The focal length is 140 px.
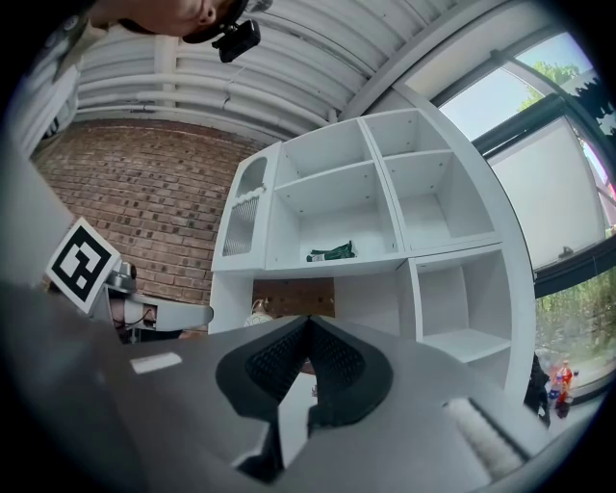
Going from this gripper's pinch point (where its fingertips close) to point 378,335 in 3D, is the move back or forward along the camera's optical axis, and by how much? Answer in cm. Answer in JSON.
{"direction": "back", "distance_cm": 3.2}

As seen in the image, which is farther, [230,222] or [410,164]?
[230,222]

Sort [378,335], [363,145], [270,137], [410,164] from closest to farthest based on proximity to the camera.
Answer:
[378,335] → [410,164] → [363,145] → [270,137]

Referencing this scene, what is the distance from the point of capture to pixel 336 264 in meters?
0.361

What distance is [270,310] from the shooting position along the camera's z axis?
83.4 centimetres

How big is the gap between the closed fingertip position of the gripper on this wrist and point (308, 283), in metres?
0.930

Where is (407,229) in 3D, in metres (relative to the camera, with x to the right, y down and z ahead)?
(0.399, -0.062, 0.523)

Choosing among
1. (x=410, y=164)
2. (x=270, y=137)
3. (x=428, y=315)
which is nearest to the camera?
(x=410, y=164)

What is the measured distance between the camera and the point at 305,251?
679 millimetres

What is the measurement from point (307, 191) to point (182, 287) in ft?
2.717

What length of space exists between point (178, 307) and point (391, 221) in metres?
0.436

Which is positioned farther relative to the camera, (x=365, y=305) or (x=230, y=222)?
(x=365, y=305)

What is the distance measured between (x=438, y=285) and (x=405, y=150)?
0.679m

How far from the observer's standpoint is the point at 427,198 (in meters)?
0.510

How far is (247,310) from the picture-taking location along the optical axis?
682 millimetres

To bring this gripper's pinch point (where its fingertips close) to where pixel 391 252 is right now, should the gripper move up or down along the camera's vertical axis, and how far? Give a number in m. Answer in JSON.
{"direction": "up", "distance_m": 0.029}

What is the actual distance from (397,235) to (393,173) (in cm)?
26.6

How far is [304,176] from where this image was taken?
85.5 centimetres

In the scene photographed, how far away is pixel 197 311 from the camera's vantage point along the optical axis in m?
0.129

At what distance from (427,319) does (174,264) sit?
1287 millimetres

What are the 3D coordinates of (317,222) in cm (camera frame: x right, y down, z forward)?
(3.9, -10.7, 69.9)

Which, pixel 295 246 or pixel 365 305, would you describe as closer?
pixel 295 246

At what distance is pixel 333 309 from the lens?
41.13 inches

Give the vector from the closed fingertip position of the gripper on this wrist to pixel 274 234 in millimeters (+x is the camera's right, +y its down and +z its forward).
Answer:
(-117, -91, 412)

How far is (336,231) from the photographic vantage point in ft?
2.118

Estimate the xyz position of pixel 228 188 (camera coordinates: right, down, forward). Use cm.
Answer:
(-57.7, -40.7, 92.8)

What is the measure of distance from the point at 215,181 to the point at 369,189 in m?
1.006
